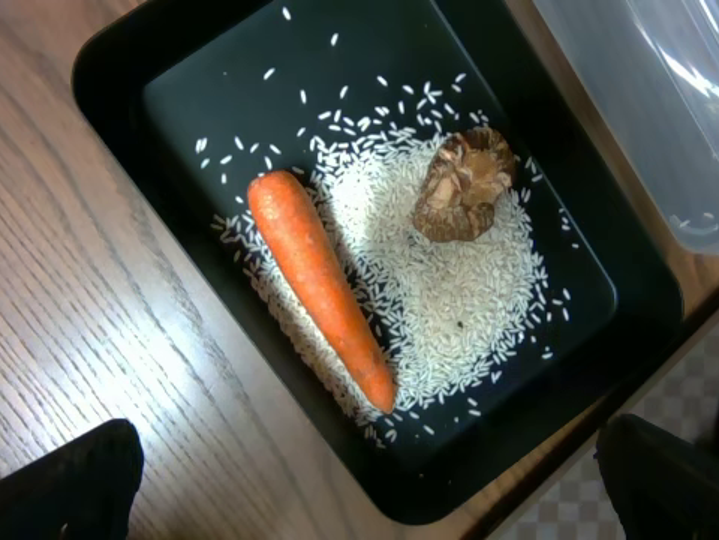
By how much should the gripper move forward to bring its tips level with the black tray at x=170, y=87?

~7.5 inches.

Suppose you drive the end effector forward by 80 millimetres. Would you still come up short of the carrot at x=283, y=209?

Yes.

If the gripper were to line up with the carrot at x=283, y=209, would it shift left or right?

Left.

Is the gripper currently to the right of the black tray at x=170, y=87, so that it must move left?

Yes.

